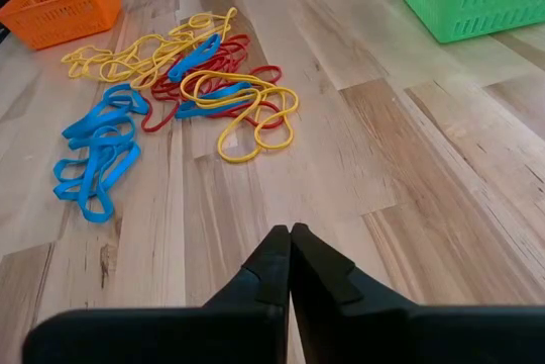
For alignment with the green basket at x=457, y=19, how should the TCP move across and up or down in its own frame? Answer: 142 millimetres to the right, 85 millimetres up
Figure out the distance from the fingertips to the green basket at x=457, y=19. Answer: approx 248 millimetres
